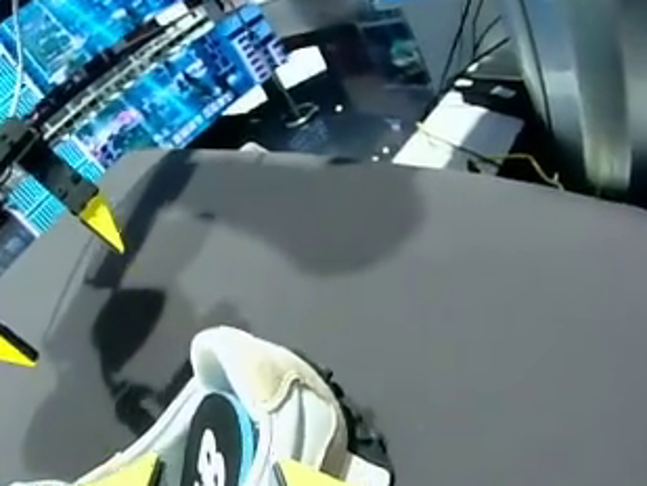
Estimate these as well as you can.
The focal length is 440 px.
The range from the camera to point <126, 53> is 235.4 centimetres.
The distance from the camera to point <63, 250> is 66.4 centimetres.
Of point <202, 459> and point <241, 34>, the more distant from the viewpoint is point <241, 34>.
Relative to the camera, the shoe @ <237, 403> sits at a depth of 17.6 centimetres.
The z-distance from the camera to point <298, 311> is 33.8 centimetres.
The range from the camera to point <403, 86> is 240.1 centimetres.
Point <313, 484> lies at roughly 8.9 centimetres from the camera.
From the shoe @ <237, 403> to point <298, 311> it is 16.4 centimetres.
